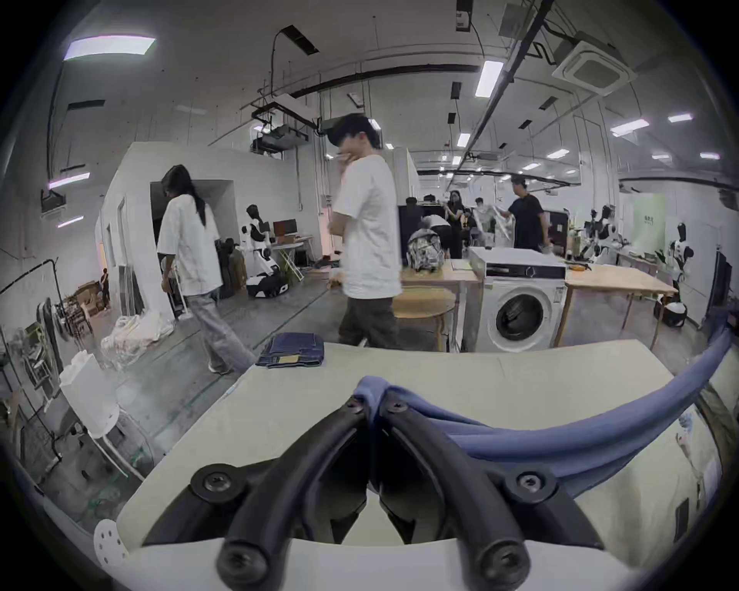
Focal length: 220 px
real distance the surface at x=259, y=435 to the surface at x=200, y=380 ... 67.6 in
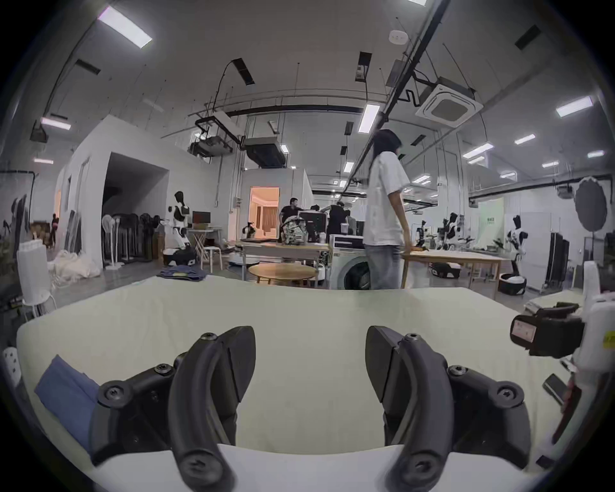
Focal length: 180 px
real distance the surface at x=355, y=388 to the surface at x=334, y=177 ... 359.5 in
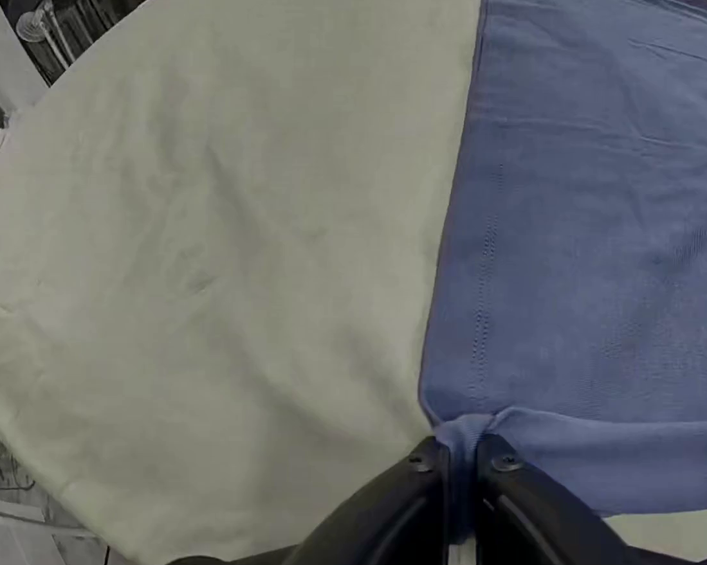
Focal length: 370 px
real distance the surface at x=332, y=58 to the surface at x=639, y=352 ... 10.3 in
